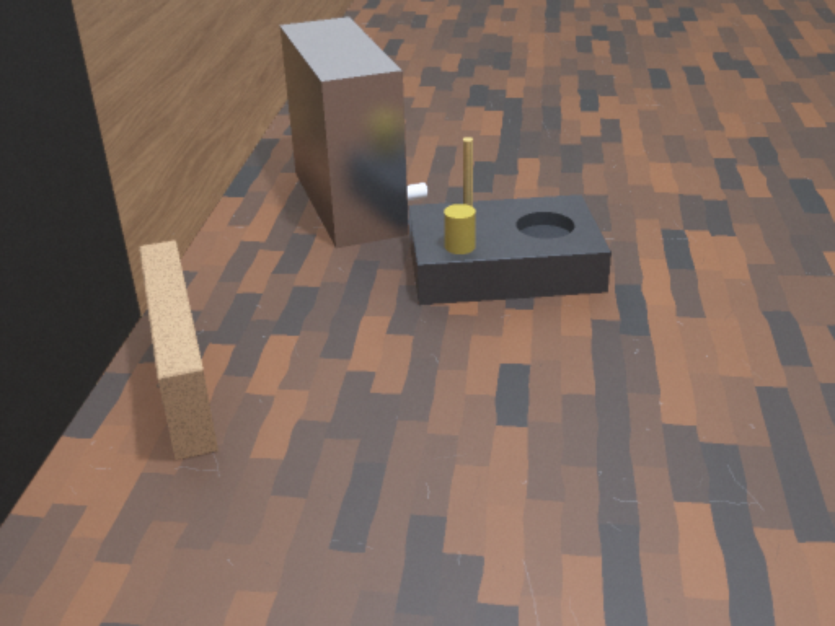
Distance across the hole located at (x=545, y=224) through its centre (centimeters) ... 3.1 cm
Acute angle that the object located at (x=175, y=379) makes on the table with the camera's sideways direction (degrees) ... 73 deg
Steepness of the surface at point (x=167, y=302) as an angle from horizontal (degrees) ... 0 deg
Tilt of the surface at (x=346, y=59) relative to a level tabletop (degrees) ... 0 deg
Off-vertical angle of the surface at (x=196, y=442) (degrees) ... 0 deg
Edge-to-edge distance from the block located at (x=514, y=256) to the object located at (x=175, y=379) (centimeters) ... 11.4 cm
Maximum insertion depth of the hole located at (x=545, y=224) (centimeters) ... 0.8 cm
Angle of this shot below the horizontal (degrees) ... 33 deg
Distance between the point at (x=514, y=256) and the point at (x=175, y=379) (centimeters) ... 18.9 cm
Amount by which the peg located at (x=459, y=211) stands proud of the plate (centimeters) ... 2.1 cm
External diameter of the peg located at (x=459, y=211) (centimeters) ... 1.6 cm
